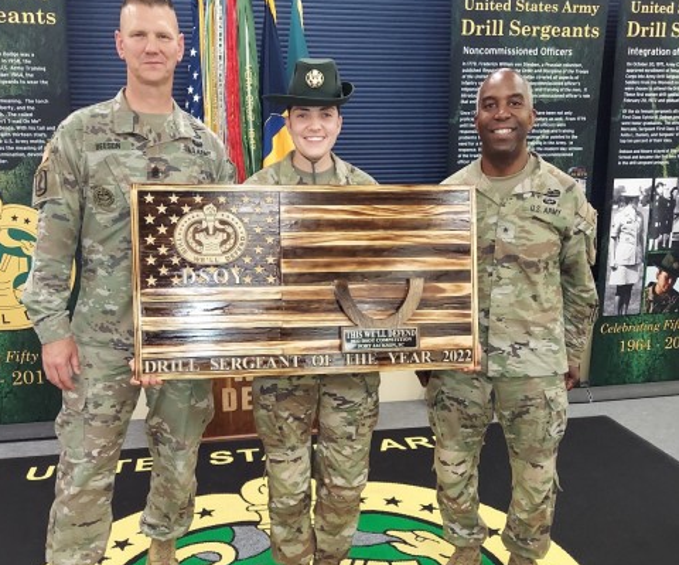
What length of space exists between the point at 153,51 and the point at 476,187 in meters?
0.95

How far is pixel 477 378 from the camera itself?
84.4 inches

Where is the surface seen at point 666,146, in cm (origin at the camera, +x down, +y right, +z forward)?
(-80, 195, 435)

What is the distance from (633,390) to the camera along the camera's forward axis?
14.7 ft

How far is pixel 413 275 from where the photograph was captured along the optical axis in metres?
1.93

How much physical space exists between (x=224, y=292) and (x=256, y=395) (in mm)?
343

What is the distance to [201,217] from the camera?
1.82 meters

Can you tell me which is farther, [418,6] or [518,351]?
[418,6]

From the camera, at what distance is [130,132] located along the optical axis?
6.25ft

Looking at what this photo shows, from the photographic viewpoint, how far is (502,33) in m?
3.95

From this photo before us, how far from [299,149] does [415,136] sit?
2404 mm

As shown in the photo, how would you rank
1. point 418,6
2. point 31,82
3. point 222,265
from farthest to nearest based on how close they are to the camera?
point 418,6, point 31,82, point 222,265

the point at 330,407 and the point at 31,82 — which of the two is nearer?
the point at 330,407

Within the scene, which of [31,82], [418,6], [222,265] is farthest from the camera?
[418,6]

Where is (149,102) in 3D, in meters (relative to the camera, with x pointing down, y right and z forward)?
(-0.49, -0.52, 1.94)

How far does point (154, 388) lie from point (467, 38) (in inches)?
109

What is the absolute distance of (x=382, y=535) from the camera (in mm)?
2638

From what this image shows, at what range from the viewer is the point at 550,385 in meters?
2.13

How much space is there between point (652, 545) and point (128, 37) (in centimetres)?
248

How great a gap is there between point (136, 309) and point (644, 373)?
374cm

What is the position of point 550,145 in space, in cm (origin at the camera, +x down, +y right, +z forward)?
(-78, 120, 413)

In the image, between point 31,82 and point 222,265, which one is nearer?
point 222,265

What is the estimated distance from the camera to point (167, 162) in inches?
76.5
